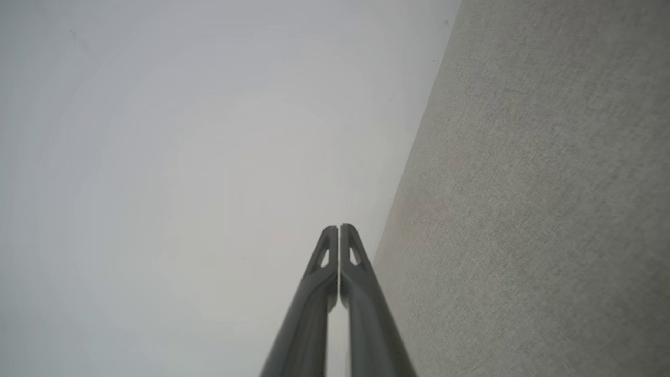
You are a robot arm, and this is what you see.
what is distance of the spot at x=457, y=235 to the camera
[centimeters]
~23.7 centimetres
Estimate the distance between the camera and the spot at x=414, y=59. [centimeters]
~50.8 centimetres
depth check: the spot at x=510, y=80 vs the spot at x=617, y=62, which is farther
the spot at x=510, y=80
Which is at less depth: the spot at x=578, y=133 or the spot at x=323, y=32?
the spot at x=578, y=133
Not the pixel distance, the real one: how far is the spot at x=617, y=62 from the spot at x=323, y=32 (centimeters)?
~45.8 centimetres
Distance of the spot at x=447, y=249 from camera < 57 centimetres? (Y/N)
Y
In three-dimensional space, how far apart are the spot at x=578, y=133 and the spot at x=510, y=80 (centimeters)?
~8.1 centimetres
